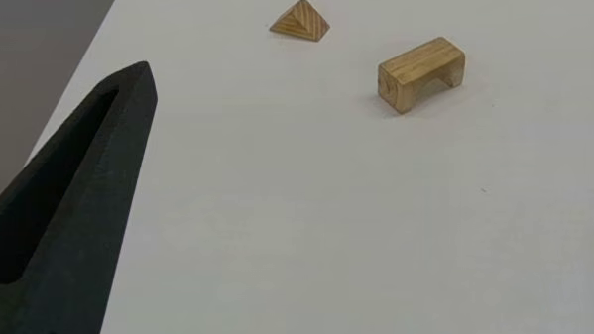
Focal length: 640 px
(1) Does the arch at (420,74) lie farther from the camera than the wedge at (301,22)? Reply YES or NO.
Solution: NO
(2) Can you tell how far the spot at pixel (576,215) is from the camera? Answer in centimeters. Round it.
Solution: approx. 39 cm
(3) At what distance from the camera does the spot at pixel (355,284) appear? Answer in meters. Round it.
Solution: approx. 0.37 m
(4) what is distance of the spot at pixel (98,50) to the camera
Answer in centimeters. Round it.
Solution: approx. 55 cm
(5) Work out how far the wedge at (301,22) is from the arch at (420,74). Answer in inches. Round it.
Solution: approx. 5 in
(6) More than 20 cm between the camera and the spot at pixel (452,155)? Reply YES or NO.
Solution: YES
